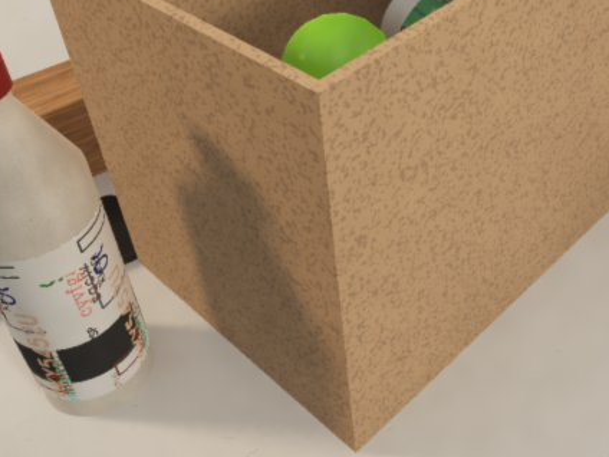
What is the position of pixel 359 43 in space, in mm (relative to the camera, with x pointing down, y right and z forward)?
(-90, 27, 371)

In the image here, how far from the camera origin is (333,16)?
0.382 m

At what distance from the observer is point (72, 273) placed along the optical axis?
36.7cm

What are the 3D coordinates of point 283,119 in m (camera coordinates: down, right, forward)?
(-0.039, -0.007, 0.276)

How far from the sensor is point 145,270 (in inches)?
20.10

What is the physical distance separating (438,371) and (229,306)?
120 mm

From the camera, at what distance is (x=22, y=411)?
44.2 centimetres

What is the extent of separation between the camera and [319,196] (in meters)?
0.286

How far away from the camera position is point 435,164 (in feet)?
1.059

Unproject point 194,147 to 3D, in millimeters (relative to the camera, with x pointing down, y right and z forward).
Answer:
(-37, -49, 348)

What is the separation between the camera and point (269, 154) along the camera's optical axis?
298 millimetres

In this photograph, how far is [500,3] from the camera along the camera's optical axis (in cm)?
30.0

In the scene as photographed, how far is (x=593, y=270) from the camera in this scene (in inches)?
18.56
